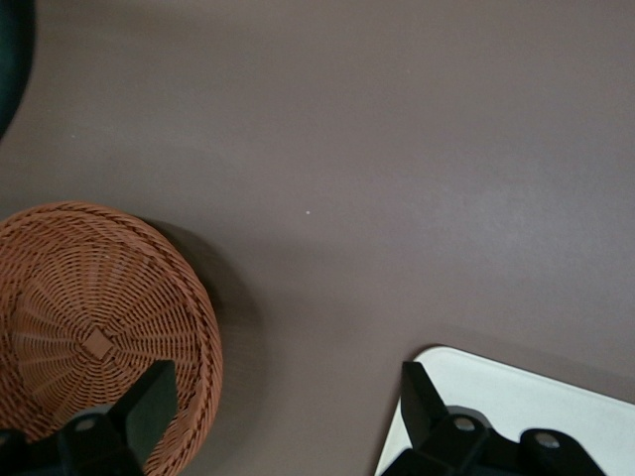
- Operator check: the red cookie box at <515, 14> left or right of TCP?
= Not in this picture.
- Give a pixel on the round brown wicker basket, and its distance along the optical axis in inches.
= <94, 337>, 16 inches
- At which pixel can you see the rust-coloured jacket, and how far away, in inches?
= Not visible.
